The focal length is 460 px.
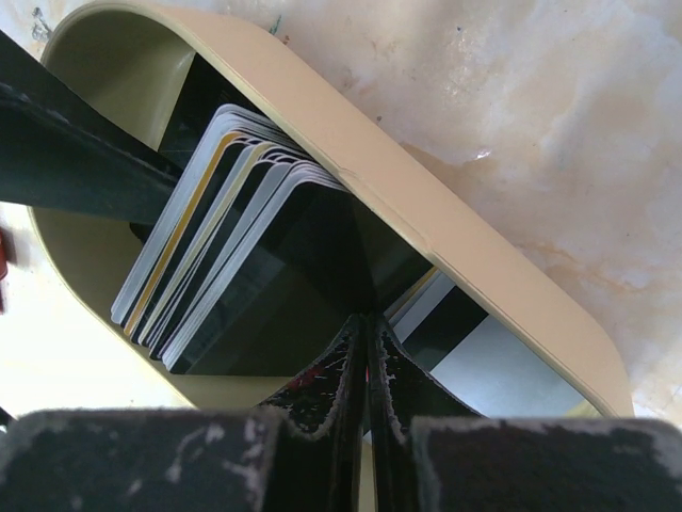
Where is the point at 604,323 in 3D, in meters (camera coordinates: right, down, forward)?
(0.076, 0.019, 0.126)

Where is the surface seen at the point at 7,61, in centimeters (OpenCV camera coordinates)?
(-6.6, -3.9, 9.7)

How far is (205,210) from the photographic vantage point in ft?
0.410

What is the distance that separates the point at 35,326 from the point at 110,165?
203 millimetres

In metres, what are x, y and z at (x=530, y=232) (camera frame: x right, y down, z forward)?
(0.054, -0.007, 0.127)

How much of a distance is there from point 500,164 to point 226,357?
0.342 feet

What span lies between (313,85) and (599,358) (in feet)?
0.326

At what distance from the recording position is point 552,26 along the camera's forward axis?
0.350ft

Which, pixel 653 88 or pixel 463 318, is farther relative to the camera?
pixel 463 318

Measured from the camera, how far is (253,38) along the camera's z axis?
121mm

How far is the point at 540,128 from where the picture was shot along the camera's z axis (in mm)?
116

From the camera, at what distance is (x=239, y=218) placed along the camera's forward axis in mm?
122

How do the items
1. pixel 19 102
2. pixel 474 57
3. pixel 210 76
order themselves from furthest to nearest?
pixel 210 76
pixel 474 57
pixel 19 102

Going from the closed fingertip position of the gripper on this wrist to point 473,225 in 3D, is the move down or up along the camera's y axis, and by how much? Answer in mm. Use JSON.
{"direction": "up", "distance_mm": 29}

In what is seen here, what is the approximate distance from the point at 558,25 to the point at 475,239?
55 millimetres

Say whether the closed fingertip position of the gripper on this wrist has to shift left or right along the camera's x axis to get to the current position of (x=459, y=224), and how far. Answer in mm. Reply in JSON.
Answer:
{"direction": "right", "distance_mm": 20}

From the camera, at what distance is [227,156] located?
11.6 cm

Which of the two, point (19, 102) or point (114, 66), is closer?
point (19, 102)

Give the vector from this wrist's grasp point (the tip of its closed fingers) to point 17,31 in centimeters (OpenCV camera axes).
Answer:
(-13.4, -10.9, 4.0)

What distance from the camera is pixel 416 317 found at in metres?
0.141

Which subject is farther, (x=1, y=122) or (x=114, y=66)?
(x=114, y=66)

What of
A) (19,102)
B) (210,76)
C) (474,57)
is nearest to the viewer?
(19,102)

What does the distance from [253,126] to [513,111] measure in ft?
0.218

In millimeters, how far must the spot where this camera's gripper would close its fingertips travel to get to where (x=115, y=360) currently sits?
161

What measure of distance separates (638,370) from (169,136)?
0.162m

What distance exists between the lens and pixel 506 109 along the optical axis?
0.118 meters

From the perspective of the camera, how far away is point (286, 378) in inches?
6.76
